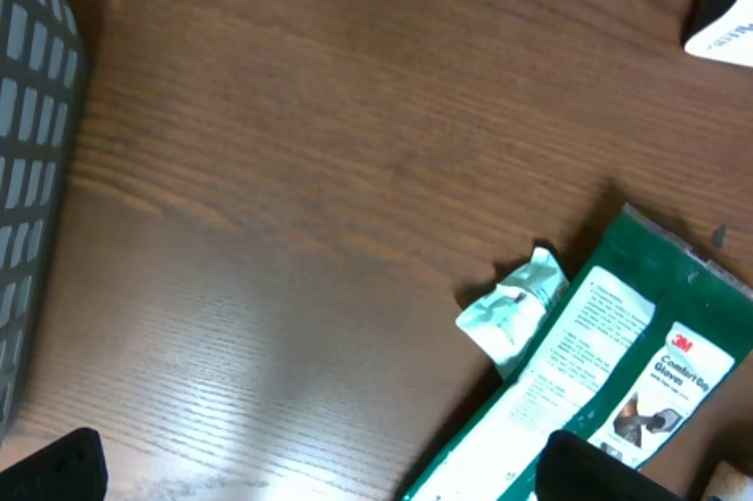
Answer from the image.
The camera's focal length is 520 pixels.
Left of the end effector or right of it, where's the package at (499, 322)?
From what I can see, right.

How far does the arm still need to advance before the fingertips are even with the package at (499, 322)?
23.5cm forward.

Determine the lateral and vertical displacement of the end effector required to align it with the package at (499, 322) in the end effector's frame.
It's 12.7cm right and 11.3cm down in the gripper's frame.

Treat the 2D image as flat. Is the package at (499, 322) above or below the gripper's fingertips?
The package at (499, 322) appears above the gripper's fingertips in the 2D image.

